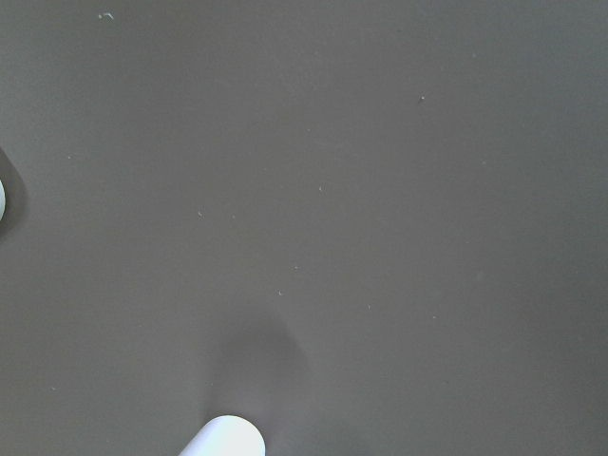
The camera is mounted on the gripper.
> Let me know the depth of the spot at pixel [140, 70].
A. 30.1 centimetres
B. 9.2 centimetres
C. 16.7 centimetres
A
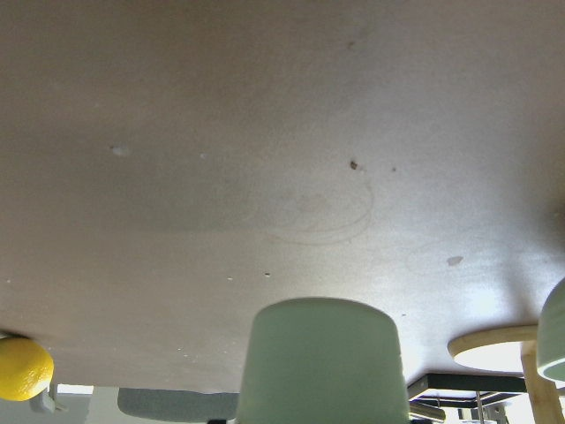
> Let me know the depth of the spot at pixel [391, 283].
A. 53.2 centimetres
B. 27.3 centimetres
B
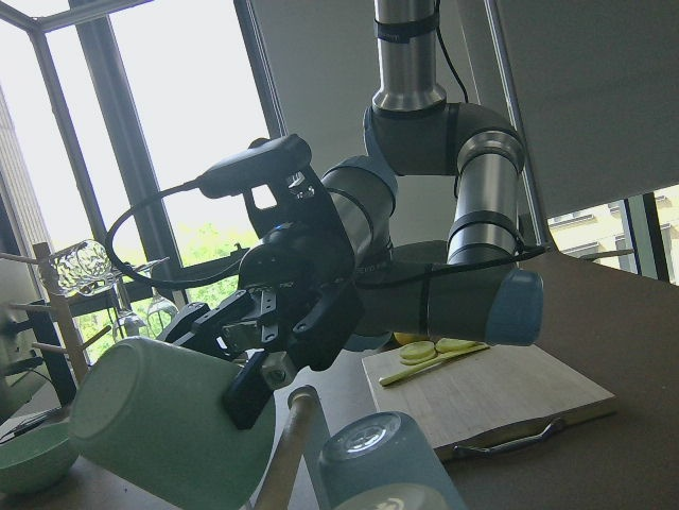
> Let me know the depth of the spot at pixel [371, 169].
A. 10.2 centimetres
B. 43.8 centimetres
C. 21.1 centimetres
B
